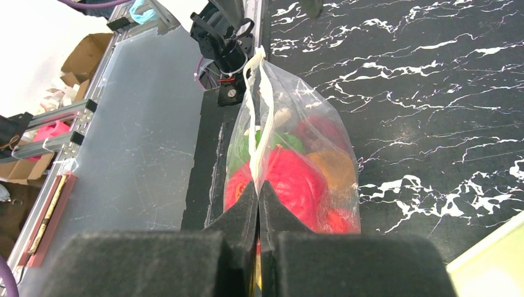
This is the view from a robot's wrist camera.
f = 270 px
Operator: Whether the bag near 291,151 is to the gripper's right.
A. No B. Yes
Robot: B
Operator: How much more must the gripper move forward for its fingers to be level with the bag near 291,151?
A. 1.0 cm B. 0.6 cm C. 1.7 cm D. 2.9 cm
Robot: D
